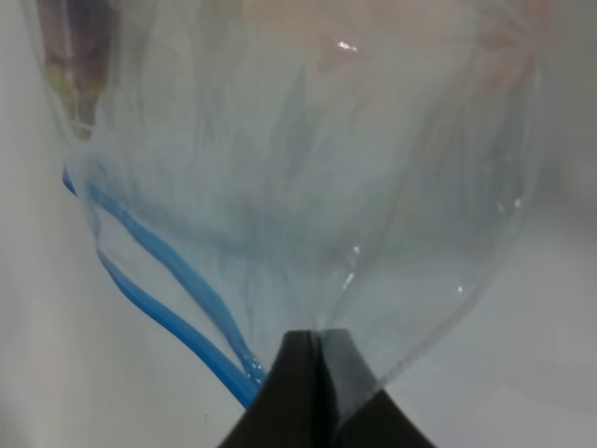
So how far away from us is point (119, 395) in this picture?
a) 14.5 centimeters b) 31.4 centimeters c) 46.1 centimeters d) 21.4 centimeters
b
Quick one: depth of point (47, 304)?
a) 4.7 centimeters b) 18.2 centimeters c) 35.6 centimeters d) 9.3 centimeters
c
Compare the depth of point (46, 273) and point (379, 424); which is closer to the camera?
a) point (46, 273) b) point (379, 424)
b
Depth of point (534, 435) from the viewer?
a) 11.7 centimeters b) 8.2 centimeters
a
Estimate depth: point (429, 396).
a) 6.9 centimeters b) 13.5 centimeters c) 1.8 centimeters d) 3.5 centimeters
b
How far is point (534, 435) away from point (47, 304)?
a) 49.8 centimeters b) 31.5 centimeters
b
